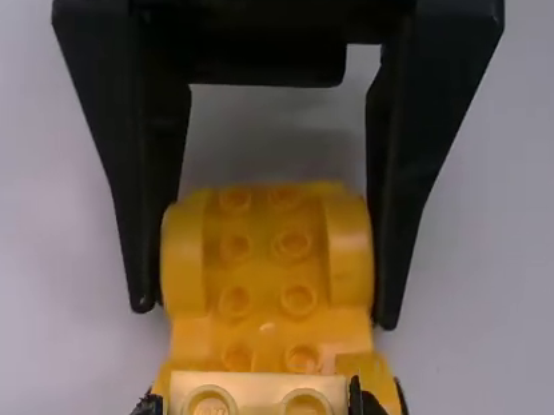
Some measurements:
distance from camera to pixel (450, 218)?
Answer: roughly 18.0 cm
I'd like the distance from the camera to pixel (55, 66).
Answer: roughly 22.3 cm
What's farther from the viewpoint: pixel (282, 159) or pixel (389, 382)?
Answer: pixel (282, 159)
